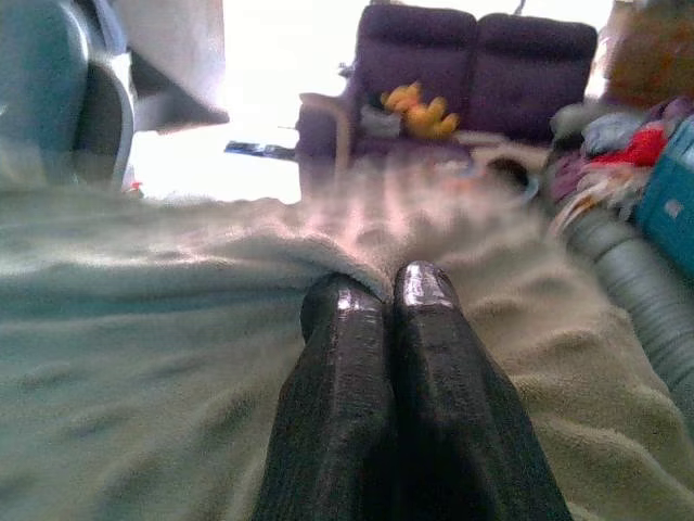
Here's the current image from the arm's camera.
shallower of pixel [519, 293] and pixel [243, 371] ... pixel [243, 371]
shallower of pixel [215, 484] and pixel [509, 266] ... pixel [215, 484]
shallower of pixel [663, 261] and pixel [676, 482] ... pixel [676, 482]
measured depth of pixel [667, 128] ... 1.141 meters
